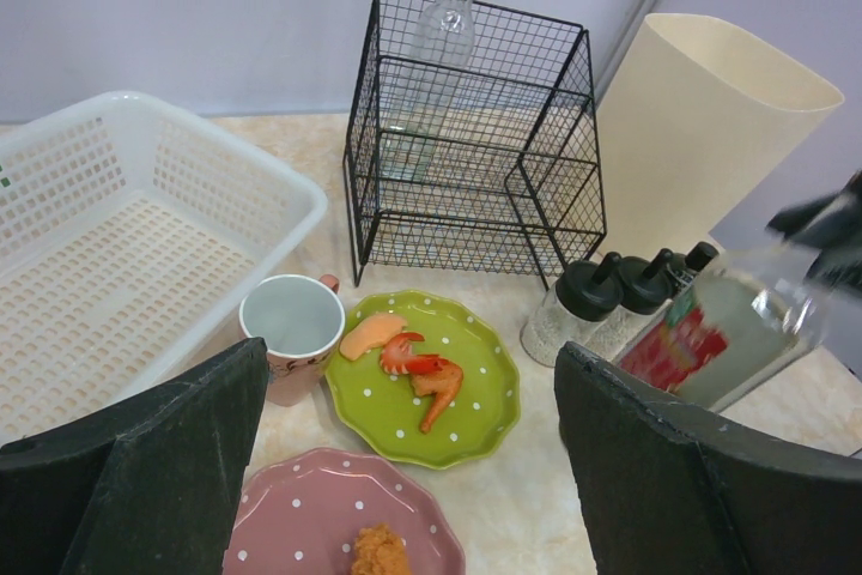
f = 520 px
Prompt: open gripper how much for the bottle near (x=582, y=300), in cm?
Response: 5.8

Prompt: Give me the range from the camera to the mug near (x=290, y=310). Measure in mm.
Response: 449

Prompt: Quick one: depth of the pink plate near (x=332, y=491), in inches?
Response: 16.4

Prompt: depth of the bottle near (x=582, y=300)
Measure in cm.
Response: 49.6

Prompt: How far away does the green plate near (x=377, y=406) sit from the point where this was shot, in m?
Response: 0.477

